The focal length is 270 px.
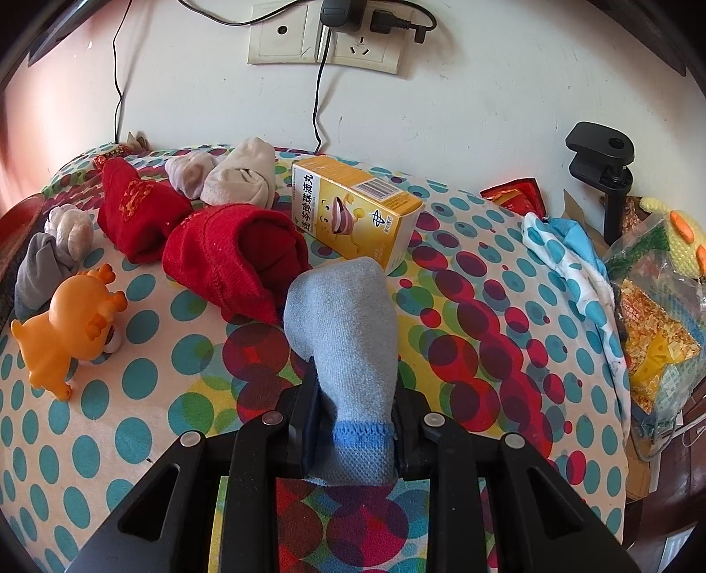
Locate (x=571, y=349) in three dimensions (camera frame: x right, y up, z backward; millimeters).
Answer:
(171, -39, -158)

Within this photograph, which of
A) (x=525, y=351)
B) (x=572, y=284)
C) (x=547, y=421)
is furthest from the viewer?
(x=572, y=284)

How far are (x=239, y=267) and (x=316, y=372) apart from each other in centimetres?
5.2

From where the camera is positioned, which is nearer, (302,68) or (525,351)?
(525,351)

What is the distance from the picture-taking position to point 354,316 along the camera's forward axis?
0.324 feet

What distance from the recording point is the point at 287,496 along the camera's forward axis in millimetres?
88

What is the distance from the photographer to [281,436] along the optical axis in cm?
7.3

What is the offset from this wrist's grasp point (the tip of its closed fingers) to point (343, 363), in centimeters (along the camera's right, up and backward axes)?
(-0.4, 1.6, 4.1)

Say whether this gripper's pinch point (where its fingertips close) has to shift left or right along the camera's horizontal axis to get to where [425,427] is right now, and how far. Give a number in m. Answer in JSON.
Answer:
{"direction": "right", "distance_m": 0.021}

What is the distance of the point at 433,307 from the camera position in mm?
165

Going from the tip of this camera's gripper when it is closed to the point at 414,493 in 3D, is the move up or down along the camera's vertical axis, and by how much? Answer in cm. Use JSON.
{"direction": "down", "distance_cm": 4.9}

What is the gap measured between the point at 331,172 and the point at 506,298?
0.153 m

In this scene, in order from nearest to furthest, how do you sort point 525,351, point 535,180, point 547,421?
point 547,421
point 525,351
point 535,180

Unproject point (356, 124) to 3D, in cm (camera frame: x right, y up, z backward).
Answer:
(0.5, 19.5, -25.7)

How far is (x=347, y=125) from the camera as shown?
10.19 inches

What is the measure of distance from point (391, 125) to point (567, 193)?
23.6 cm

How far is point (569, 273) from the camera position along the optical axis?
18.4 cm

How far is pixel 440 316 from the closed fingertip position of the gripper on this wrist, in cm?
6.7

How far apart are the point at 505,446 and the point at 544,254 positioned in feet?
0.760

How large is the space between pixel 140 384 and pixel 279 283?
0.094m

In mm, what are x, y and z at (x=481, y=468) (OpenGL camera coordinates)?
(39, -51, -63)

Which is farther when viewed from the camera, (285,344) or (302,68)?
(302,68)

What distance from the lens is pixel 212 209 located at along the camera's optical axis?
0.389 ft

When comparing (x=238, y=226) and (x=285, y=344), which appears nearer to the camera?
(x=238, y=226)

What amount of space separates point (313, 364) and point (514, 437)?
0.248 ft

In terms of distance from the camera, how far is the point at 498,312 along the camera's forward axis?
0.560 feet

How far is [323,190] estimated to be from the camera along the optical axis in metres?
0.158
